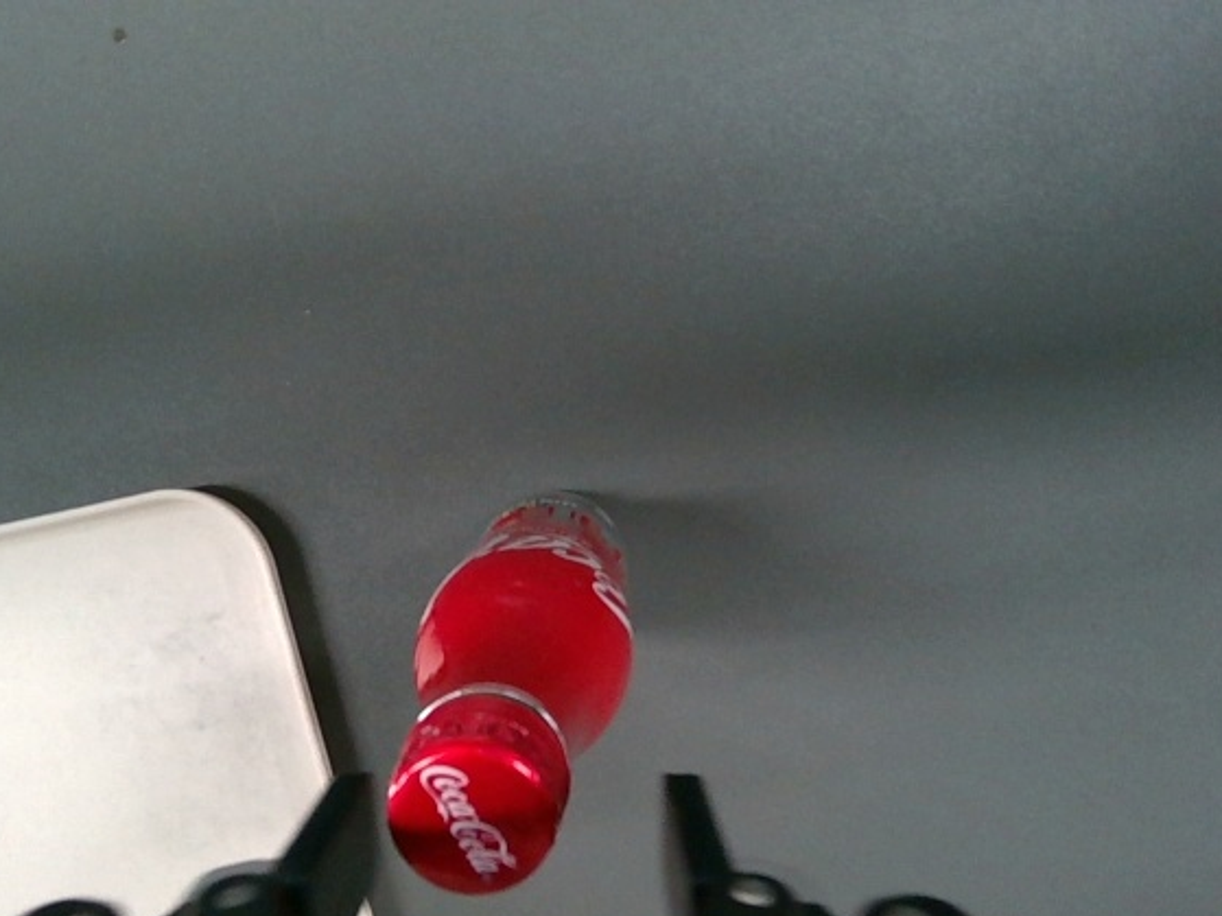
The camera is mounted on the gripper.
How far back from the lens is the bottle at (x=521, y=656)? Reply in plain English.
Depth: 16.0 cm.
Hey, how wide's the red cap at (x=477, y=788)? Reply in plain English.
Maybe 2.6 cm.
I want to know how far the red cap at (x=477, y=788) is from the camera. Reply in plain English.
The red cap at (x=477, y=788) sits about 12.6 cm away.
